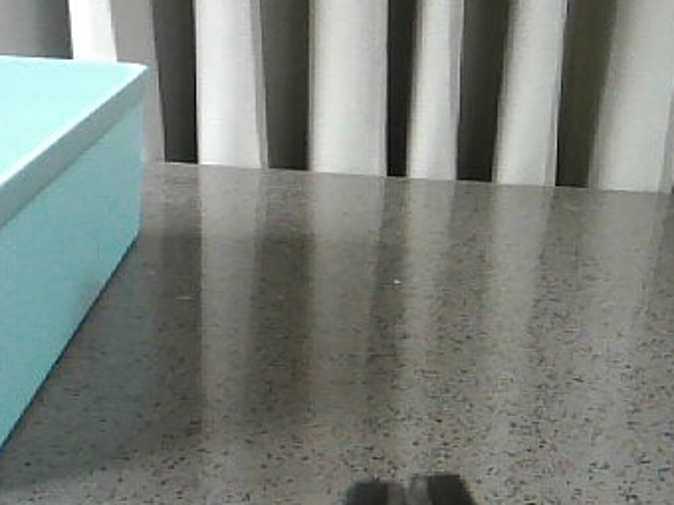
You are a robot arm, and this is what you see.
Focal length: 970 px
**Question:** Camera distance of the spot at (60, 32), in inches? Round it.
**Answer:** 32 in.

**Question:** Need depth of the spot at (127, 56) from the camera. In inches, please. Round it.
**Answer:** 30 in.

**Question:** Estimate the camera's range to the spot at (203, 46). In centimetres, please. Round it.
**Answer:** 77 cm.

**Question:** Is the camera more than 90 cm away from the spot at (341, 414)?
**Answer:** No.

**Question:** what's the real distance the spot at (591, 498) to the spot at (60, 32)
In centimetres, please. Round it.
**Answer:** 62 cm.

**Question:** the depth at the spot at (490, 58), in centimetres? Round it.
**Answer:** 76 cm.

